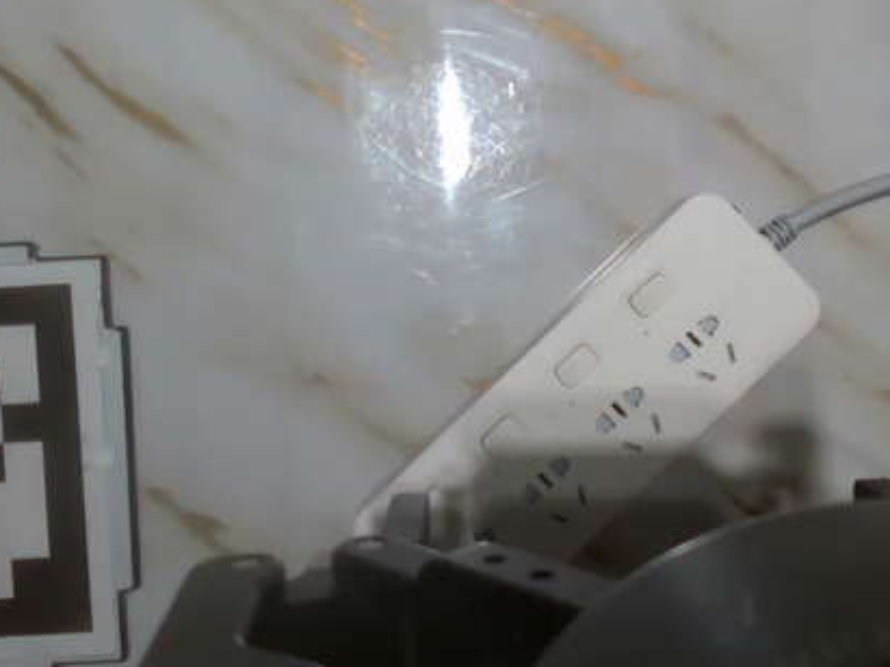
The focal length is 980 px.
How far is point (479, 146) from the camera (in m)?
0.429
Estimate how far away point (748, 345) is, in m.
0.404
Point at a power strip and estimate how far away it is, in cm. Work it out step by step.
Position in the image: (696, 308)
Endpoints: (452, 538), (767, 241)
Apparent size = √((767 − 452)² + (538 − 241)²) = 433 px
Real size ≈ 17.9 cm
Distance = focal length × real size ÷ apparent size = 980 × 17.9 ÷ 433 = 40.5 cm
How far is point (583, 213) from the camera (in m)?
0.430
